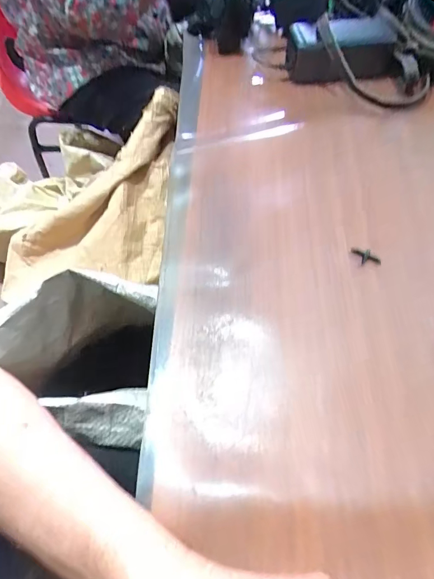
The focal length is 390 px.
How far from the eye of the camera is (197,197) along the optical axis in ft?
1.275

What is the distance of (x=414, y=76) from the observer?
487mm

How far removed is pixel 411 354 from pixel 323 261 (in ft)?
0.365

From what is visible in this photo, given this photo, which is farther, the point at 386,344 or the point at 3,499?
the point at 386,344

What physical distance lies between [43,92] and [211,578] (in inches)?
39.52

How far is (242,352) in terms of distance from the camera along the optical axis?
1.055 feet

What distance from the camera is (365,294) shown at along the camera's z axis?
357 mm

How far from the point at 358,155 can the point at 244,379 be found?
0.292 meters

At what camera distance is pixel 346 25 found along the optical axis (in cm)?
52.3

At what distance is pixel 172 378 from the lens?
0.307 metres

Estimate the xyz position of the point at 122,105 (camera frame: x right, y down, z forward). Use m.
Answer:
(-0.232, -0.453, 0.964)

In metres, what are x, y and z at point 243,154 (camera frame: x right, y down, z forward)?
(0.029, -0.151, 0.439)

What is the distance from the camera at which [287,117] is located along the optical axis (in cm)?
48.3

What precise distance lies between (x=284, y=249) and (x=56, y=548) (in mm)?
284

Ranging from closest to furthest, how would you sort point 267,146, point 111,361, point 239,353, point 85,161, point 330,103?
point 239,353
point 267,146
point 330,103
point 111,361
point 85,161

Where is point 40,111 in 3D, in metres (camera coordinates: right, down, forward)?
(-0.446, -0.450, 0.987)

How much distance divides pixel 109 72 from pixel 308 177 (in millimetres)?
678

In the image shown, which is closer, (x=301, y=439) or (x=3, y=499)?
(x=3, y=499)

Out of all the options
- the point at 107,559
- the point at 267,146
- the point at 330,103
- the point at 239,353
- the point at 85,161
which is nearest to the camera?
the point at 107,559

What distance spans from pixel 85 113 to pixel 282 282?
0.849m

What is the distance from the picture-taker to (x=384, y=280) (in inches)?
14.38

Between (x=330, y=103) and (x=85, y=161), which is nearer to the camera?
(x=330, y=103)

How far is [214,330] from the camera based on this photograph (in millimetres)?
328
